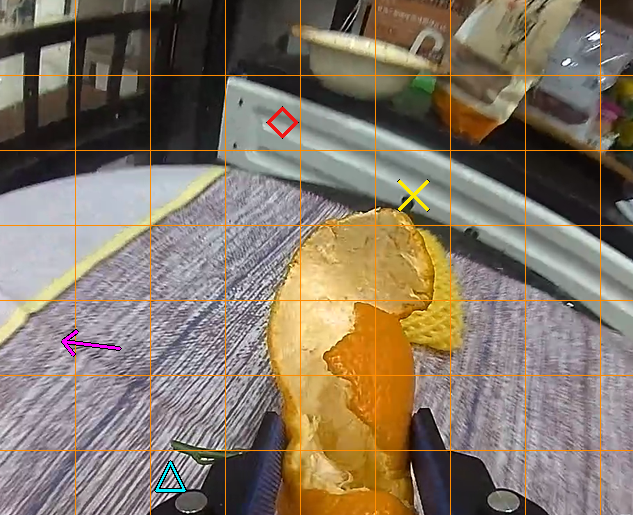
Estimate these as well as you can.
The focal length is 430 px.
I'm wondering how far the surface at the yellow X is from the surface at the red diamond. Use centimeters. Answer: 22.8
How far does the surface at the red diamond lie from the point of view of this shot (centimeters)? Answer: 62.9
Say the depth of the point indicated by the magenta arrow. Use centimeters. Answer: 20.3
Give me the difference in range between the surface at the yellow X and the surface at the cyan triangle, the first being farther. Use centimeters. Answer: 40.6
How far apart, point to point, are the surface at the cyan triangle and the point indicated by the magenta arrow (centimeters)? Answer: 10.1
